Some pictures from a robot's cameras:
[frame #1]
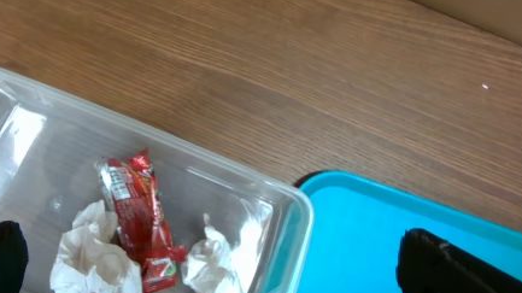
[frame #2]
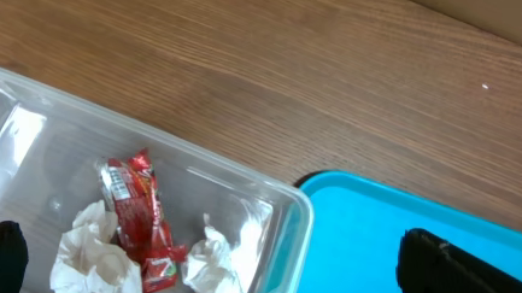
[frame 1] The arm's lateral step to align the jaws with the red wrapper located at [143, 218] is 6.4 cm left.
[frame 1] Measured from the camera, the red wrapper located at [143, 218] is 35.3 cm away.
